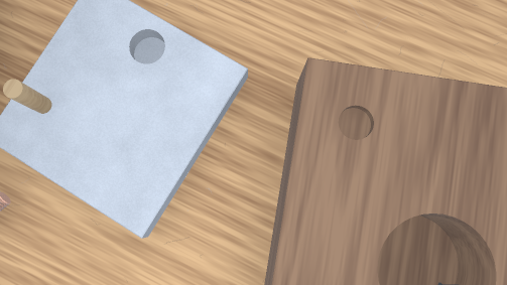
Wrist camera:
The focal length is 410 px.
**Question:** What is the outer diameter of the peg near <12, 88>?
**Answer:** about 9mm

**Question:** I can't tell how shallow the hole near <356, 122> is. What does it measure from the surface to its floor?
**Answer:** about 4mm

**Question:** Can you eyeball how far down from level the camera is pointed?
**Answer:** about 80°

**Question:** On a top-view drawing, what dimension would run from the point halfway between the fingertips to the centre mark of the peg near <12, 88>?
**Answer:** about 132mm

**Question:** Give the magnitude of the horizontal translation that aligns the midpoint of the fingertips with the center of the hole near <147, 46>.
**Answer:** about 121mm

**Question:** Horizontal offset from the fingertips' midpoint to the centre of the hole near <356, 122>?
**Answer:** about 75mm

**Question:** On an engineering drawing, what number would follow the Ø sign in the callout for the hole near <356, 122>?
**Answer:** about 15mm

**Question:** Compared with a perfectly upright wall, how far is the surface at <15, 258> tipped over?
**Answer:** about 90°

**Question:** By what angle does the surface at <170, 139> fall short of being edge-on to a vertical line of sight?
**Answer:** about 90°

